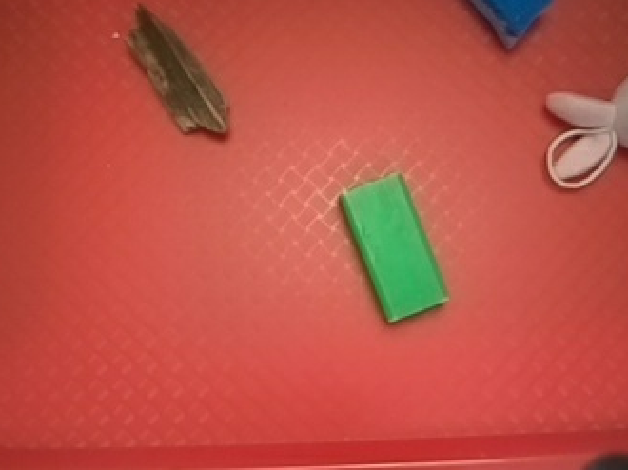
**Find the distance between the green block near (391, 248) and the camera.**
I'd estimate 26.8cm.

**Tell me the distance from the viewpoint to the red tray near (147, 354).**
Close to 27.2cm.

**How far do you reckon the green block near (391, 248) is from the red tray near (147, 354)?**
approx 11.5cm

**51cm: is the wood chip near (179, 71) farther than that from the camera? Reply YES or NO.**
NO

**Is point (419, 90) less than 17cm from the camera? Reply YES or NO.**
NO

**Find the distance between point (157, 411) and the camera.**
Close to 26.7cm.

